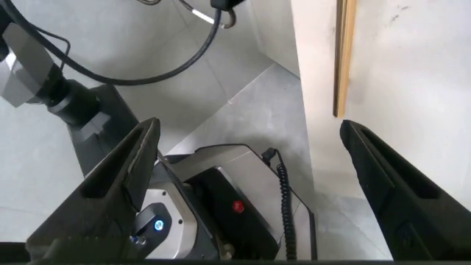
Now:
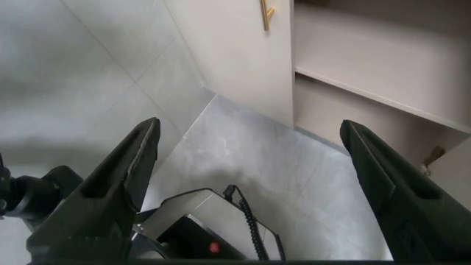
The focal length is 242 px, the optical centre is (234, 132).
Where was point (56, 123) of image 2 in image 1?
[103, 50]
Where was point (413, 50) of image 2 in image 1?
out of view
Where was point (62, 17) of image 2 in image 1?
out of view
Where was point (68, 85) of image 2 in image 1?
[119, 12]
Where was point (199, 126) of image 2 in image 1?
[248, 94]
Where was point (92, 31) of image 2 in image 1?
out of view
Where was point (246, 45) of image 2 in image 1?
out of view
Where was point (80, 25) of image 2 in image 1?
out of view
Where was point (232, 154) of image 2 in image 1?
[274, 130]
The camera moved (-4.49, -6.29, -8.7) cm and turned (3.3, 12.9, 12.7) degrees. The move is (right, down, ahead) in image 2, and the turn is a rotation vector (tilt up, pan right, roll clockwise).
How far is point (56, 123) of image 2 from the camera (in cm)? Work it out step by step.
In image 1: (103, 50)
Lens distortion: small
With the camera's turn undone = (103, 50) rotated by (-3.3, -12.9, -12.7) degrees = (8, 94)
Parallax in x = 8 - 56 = -48 px
Pixels from centre = 8 - 234 = -226 px
Depth = (focal length · move right - pixels from centre · move ahead) / parallax = (242 · (-4.49) - (-226) · (-8.7)) / (-48) = (-1086.58 - 1966.2) / (-48) = -3052.78 / (-48) = 63.6 cm
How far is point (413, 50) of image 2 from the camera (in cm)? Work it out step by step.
In image 1: out of view, so can't triangulate
Estimated depth ≈ 59.0 cm
